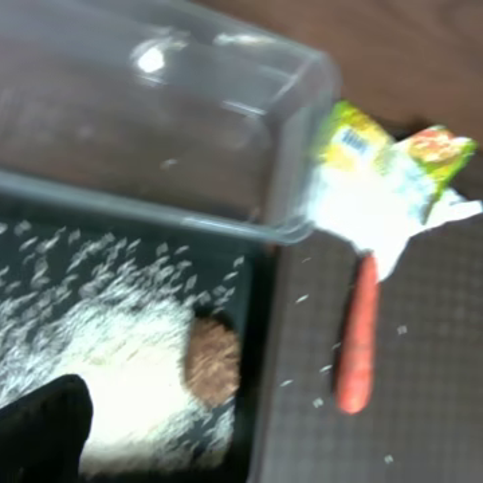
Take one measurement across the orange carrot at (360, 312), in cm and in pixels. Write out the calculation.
Real size ≈ 13.1 cm
Endpoints: (352, 414), (365, 257)
Size in the image = sqrt((365 - 352)^2 + (414 - 257)^2) = 158 px
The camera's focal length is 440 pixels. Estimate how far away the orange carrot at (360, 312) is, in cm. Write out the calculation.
Distance = focal length * real size / size in the image = 440 * 13.1 / 158 = 36.5 cm
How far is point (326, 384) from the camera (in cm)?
37.1
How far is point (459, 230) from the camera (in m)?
0.439
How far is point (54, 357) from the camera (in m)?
0.302
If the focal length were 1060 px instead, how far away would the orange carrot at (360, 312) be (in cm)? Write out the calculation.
Distance = focal length * real size / size in the image = 1060 * 13.1 / 158 = 87.9 cm
